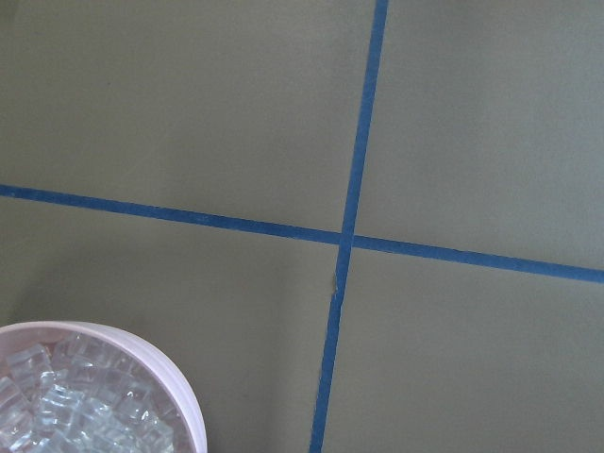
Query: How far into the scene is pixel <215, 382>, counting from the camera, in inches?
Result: 14.2 in
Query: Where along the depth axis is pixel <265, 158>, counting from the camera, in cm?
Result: 36.3 cm
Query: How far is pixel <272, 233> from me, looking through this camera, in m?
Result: 0.361 m
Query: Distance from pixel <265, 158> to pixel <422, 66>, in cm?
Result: 14.8 cm
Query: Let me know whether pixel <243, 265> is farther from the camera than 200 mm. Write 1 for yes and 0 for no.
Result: 1
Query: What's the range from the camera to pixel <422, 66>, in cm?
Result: 35.5 cm
